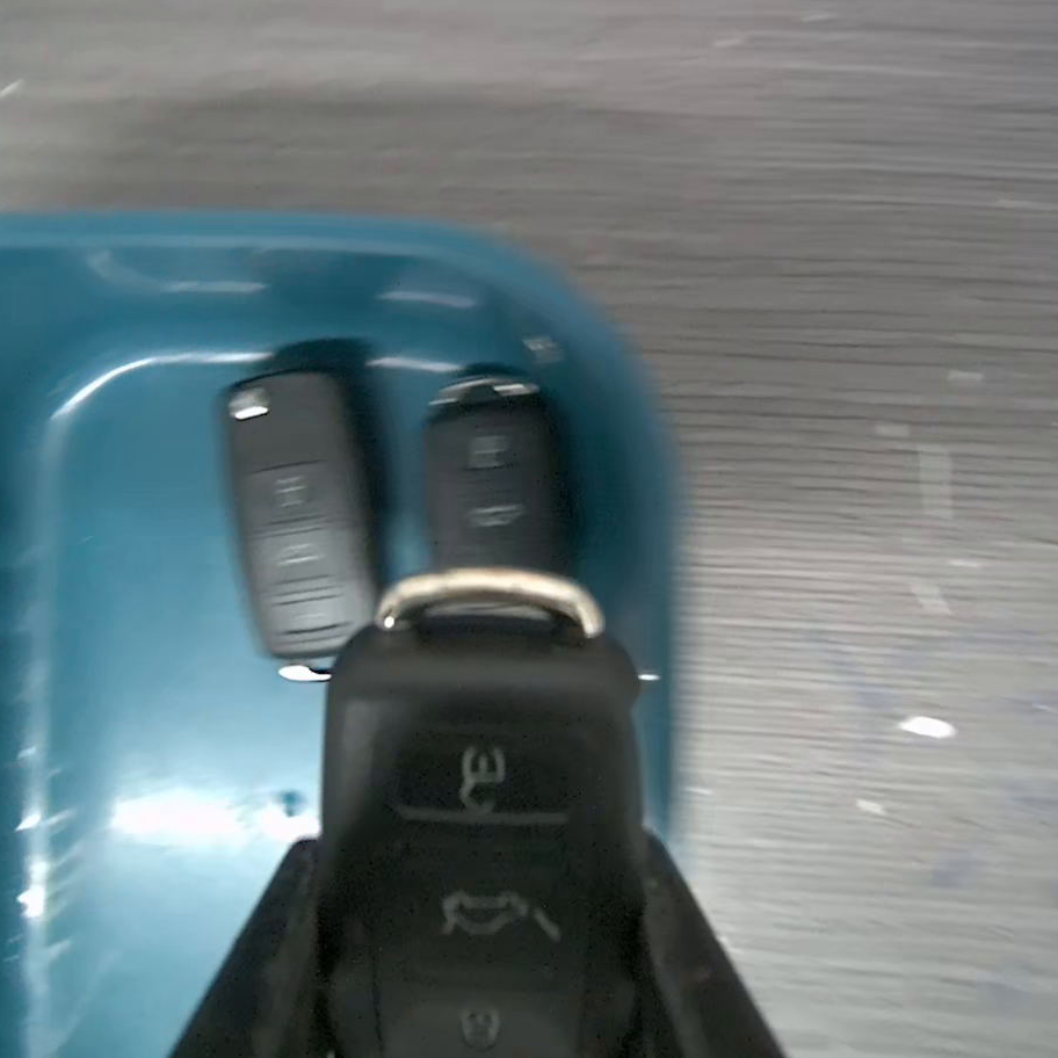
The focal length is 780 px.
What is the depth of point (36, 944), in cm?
19.1
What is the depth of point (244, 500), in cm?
16.9
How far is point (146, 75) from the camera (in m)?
0.20
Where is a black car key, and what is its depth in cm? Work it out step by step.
Pixel: (295, 450)
Edge pixels: (238, 522), (369, 506)
Apparent size = √((369 − 238)² + (522 − 506)²) = 132 px
Actual size ≈ 2.9 cm
Depth = focal length × actual size ÷ apparent size = 780 × 2.9 ÷ 132 = 17.1 cm
